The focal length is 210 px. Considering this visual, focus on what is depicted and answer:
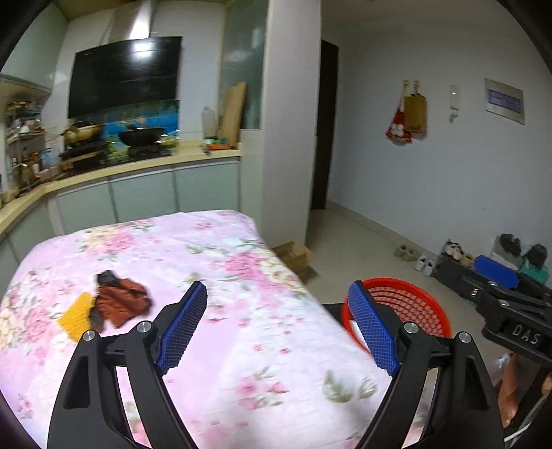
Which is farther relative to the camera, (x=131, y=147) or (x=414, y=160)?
(x=414, y=160)

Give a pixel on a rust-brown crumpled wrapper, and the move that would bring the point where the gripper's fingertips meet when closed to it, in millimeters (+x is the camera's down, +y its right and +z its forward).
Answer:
(121, 304), offset (65, -206, 85)

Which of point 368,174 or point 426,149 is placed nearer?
point 426,149

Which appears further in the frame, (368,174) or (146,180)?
(368,174)

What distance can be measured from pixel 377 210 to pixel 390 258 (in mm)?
593

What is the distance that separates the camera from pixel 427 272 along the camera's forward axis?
1.370 meters

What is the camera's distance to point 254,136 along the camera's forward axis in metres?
0.978

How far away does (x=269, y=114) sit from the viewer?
0.873 meters

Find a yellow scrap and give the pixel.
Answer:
[77,316]

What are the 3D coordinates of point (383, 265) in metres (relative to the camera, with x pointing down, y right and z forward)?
(0.285, 0.860, 1.531)

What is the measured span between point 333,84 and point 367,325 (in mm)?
2529

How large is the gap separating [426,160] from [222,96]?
1.730 metres

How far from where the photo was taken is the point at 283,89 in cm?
84.5

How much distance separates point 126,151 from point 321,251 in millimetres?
1709

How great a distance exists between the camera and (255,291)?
0.298 meters

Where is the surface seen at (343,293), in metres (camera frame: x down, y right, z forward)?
(0.401, 0.424, 1.252)

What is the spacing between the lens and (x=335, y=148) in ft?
7.445

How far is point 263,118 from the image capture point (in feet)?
2.864

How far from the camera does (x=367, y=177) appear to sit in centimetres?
201.7

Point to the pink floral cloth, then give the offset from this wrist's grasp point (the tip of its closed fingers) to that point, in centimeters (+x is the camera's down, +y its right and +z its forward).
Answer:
[214, 269], offset (3.2, -10.0, 20.5)
